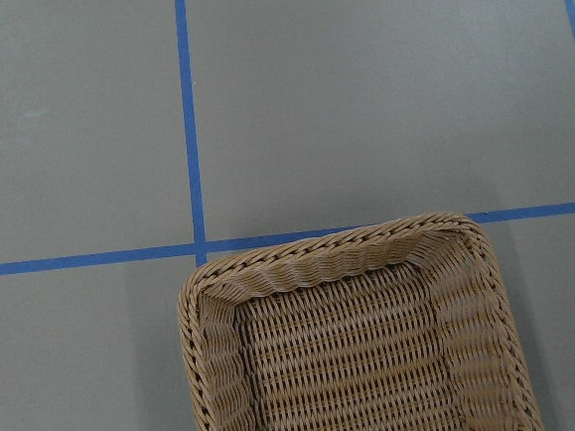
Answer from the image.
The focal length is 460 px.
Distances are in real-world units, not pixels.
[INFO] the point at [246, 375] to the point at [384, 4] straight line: 39.1 centimetres
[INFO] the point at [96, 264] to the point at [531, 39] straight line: 48.8 centimetres
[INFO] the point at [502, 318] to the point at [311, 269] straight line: 14.9 centimetres
